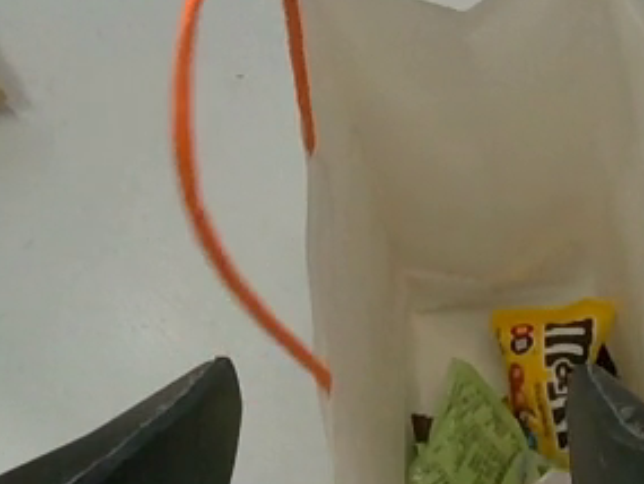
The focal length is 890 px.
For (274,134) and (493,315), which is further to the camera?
(274,134)

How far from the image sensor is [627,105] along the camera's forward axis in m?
0.30

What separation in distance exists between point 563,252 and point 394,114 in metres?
0.16

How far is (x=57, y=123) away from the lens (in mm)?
655

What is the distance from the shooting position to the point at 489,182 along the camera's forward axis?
0.38 m

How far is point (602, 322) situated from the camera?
0.44 metres

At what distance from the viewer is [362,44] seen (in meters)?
0.30

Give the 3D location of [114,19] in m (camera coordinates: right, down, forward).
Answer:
(-0.153, -0.166, 0.696)

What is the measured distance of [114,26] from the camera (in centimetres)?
69.3

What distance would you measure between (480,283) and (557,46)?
0.20 meters

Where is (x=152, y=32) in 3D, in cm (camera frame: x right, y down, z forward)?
(-12.3, -15.3, 68.2)

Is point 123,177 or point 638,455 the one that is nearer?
point 638,455

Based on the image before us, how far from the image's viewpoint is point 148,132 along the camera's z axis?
63.5 centimetres

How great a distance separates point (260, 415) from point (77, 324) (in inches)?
5.38

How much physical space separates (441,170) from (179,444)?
10.49 inches

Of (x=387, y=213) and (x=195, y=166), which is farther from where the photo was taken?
(x=195, y=166)

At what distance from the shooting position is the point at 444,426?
16.93 inches
